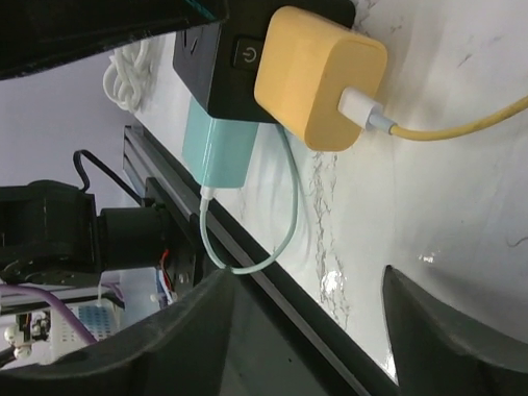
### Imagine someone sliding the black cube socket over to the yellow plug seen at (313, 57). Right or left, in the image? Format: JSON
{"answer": "right"}

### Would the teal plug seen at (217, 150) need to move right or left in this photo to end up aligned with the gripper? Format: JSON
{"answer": "right"}

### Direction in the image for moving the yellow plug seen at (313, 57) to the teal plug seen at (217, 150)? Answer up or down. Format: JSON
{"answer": "down"}

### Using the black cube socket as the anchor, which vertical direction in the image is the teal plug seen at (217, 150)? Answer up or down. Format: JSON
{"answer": "down"}

